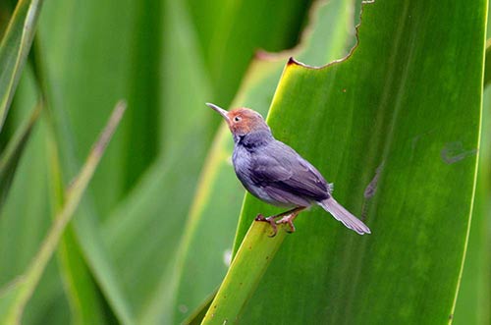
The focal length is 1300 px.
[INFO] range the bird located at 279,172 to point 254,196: 2 centimetres
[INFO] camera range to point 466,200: 66 centimetres
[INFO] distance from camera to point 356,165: 66 centimetres
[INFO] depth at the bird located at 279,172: 70 centimetres
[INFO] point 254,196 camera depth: 69 centimetres
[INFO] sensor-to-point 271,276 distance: 66 centimetres
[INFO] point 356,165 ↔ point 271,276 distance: 7 centimetres
